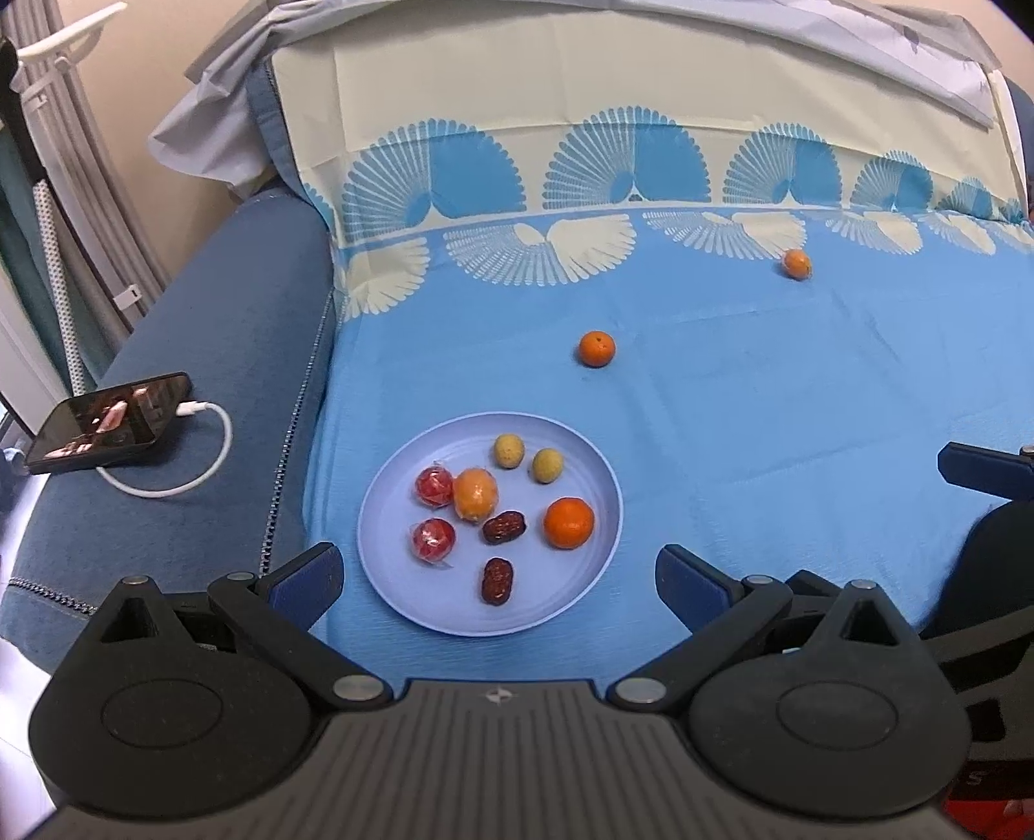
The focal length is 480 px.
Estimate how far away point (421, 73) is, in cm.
53.2
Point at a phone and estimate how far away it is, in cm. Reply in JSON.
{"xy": [109, 429], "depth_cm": 25.8}
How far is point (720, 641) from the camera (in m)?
0.070
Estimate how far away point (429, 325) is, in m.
0.577
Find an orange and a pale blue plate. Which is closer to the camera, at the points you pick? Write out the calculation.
Orange: pixel (569, 522), depth ~ 33.9 cm
Pale blue plate: pixel (585, 452), depth ~ 38.8 cm
Comparison: 33.9 < 38.8
Closer to the camera: orange
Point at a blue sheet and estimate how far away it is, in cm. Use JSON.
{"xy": [775, 413], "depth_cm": 40.7}
